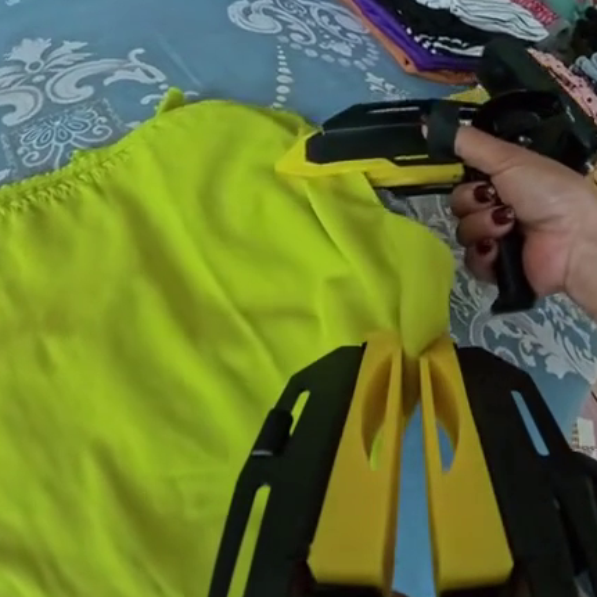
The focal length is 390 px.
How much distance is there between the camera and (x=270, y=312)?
33.9 centimetres

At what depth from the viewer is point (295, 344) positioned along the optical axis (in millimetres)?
328

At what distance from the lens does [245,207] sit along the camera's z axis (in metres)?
0.38

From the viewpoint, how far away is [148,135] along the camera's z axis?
1.291ft

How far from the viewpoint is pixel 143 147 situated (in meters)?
0.39

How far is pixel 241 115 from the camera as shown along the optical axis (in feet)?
1.41

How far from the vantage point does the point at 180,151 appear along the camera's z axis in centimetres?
39.1
